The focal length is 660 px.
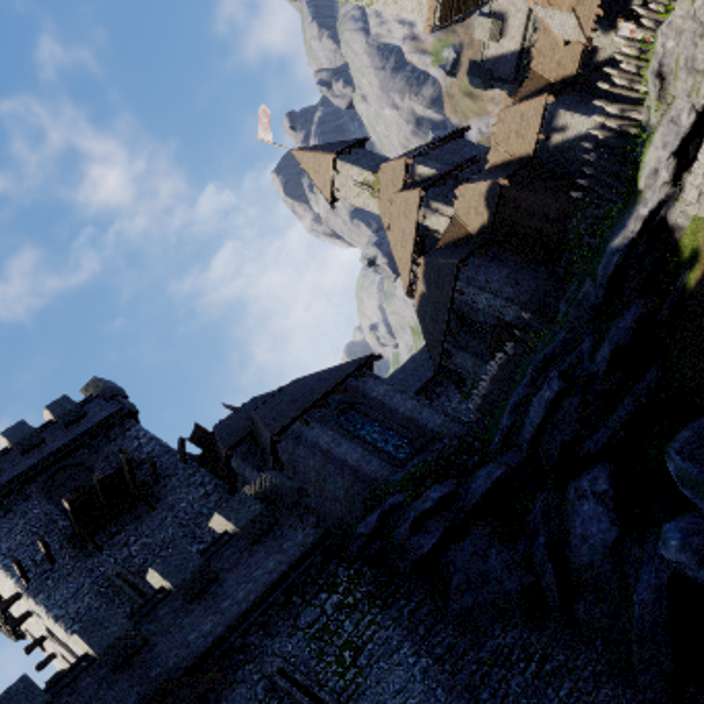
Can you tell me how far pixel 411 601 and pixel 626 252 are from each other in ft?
46.4

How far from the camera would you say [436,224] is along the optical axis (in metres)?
39.6

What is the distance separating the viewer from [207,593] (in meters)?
21.1

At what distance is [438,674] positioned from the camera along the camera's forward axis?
1977 cm

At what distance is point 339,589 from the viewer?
21.9 m

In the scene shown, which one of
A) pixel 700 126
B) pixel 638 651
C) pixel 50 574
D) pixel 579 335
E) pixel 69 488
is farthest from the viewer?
pixel 69 488

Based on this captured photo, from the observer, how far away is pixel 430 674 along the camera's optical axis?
64.8 ft

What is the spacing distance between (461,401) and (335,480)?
23600mm

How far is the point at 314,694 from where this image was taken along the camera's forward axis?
62.1 ft

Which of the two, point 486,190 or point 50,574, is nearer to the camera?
point 50,574

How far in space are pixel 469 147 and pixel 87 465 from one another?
101ft

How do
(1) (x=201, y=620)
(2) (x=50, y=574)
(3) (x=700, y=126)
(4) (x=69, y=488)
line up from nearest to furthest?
(1) (x=201, y=620) → (3) (x=700, y=126) → (2) (x=50, y=574) → (4) (x=69, y=488)

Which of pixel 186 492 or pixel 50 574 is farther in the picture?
pixel 186 492

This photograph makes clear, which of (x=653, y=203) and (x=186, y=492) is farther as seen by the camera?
(x=186, y=492)

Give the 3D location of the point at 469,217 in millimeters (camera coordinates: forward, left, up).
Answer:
(35466, -6047, 6709)

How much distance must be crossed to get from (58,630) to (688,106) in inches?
1183

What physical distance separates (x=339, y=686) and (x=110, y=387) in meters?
22.8

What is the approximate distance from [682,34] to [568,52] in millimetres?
13618

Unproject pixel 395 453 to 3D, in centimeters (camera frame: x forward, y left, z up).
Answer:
(2739, -177, -438)

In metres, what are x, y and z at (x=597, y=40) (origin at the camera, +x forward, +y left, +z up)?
(30.23, -10.47, 13.09)

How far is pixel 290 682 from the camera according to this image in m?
19.2

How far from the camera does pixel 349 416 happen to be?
29.0 meters

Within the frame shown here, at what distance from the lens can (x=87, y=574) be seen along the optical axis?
27.9 metres
